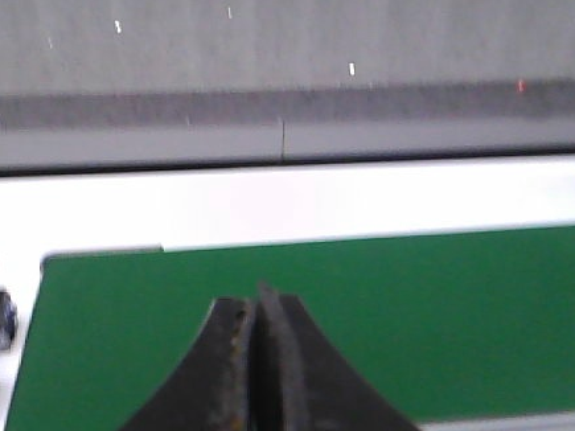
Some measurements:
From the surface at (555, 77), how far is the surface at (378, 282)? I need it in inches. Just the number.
12.5
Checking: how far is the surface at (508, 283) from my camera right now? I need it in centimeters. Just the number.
42.1
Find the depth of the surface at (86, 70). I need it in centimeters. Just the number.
57.7
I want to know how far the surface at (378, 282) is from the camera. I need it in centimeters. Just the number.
41.6
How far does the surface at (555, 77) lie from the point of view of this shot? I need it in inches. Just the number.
23.9
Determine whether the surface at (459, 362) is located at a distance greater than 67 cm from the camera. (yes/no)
no
